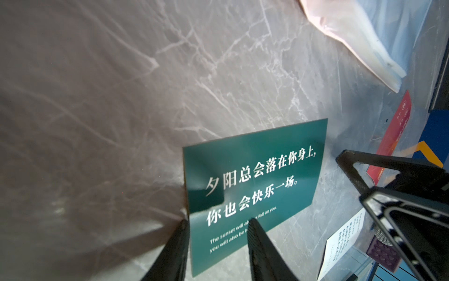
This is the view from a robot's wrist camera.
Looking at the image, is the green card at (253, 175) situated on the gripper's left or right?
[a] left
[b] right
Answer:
[b] right
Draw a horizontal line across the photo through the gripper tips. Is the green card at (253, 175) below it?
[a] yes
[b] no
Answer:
[b] no
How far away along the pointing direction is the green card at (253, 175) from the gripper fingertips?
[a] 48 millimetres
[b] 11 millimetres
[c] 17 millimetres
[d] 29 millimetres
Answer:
[d] 29 millimetres
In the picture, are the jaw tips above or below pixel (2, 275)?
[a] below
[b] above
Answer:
[b] above
